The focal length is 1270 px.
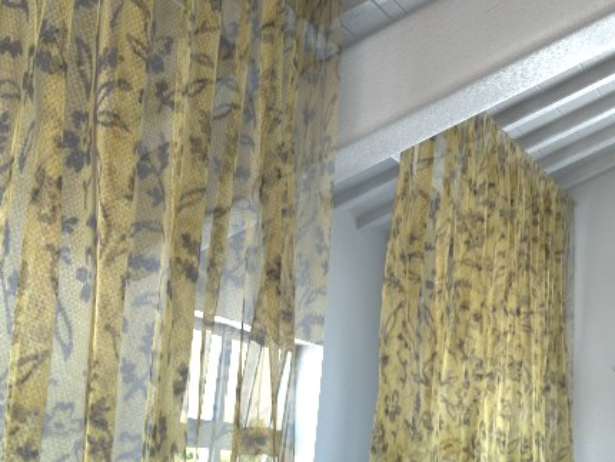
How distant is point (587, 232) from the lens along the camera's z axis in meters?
6.96

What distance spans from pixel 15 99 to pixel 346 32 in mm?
3380

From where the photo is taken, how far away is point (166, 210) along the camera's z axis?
6917 mm

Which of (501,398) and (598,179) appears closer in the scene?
(598,179)

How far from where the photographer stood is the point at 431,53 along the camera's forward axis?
155 inches

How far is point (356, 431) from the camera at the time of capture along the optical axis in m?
6.51

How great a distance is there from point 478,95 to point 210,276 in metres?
8.26

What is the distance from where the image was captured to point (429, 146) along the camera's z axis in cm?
1517

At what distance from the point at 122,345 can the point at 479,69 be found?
399 cm

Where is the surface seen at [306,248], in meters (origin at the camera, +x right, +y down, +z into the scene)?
(-0.01, 0.12, 9.30)

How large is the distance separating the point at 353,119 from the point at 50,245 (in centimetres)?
813

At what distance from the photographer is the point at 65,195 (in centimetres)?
770

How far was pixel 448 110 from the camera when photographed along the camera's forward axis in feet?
13.2

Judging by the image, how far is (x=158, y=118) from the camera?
26.8 ft

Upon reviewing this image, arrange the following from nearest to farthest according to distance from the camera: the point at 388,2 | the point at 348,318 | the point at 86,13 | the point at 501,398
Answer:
the point at 388,2 → the point at 348,318 → the point at 86,13 → the point at 501,398

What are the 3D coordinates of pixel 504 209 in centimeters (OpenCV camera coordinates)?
(270, -30, 1754)

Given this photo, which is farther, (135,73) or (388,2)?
(135,73)

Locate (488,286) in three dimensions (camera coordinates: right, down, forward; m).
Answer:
(2.26, 0.69, 16.02)

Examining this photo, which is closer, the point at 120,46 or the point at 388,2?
the point at 388,2

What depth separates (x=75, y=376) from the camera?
733cm

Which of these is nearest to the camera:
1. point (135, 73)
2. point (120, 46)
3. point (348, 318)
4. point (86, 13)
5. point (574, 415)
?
point (348, 318)

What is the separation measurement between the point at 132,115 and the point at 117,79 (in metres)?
0.50

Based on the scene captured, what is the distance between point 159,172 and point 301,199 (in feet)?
3.79
